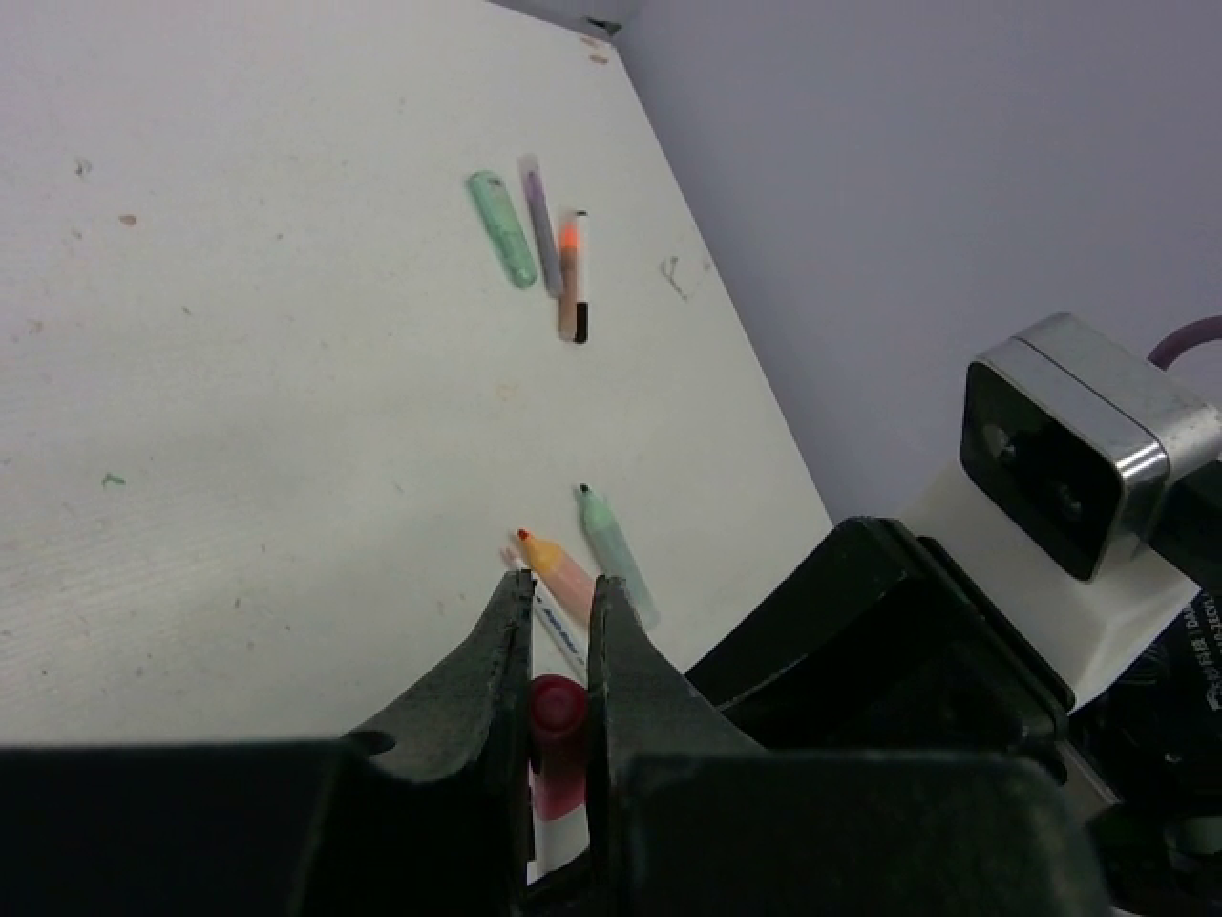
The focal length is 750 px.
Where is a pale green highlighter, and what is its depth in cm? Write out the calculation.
Position in the image: (604, 533)
Opposite edges: (582, 486), (647, 629)
Span in the image = sqrt((647 - 582)^2 + (629 - 486)^2) = 157 px
True span ≈ 10.2 cm
Distance = focal length * true span / span in the image = 750 * 10.2 / 157 = 48.7 cm
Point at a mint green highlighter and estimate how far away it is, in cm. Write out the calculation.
Position in the image: (493, 205)
Opposite edges: (480, 173), (529, 285)
Span in the image = sqrt((529 - 480)^2 + (285 - 173)^2) = 122 px
True span ≈ 8.4 cm
Distance = focal length * true span / span in the image = 750 * 8.4 / 122 = 51.6 cm
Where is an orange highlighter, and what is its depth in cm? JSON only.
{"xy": [562, 574], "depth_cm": 44.1}
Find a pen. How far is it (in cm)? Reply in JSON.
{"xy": [569, 644], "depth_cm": 43.7}
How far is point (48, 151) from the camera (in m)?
0.321
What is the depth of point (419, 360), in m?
0.432
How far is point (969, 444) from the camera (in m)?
0.167
